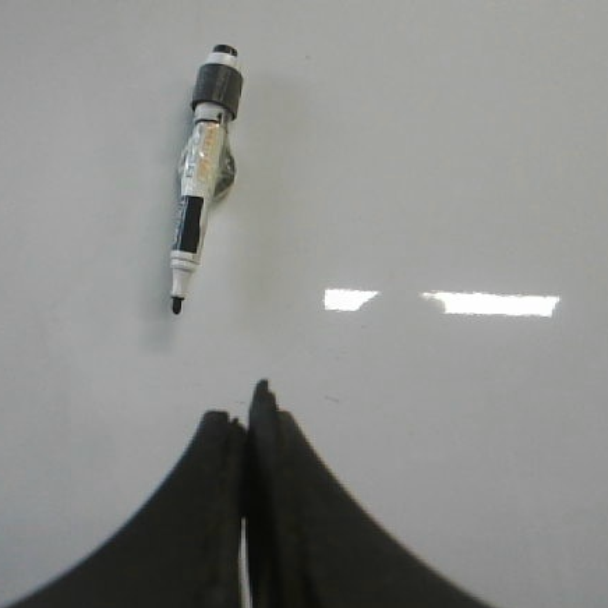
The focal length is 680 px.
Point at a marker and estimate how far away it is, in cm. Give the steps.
Pixel: (201, 173)
Endpoints: (198, 264), (217, 45)
Size in the image = √((217 − 198)² + (264 − 45)²) = 220 px
Physical size ≈ 11.2 cm
Depth = focal length × physical size ÷ size in the image = 680 × 11.2 ÷ 220 = 34.6 cm
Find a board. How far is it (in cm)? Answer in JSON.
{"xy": [501, 140], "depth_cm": 36.0}
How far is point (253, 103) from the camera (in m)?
0.37
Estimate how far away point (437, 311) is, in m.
0.35
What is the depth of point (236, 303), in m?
0.36
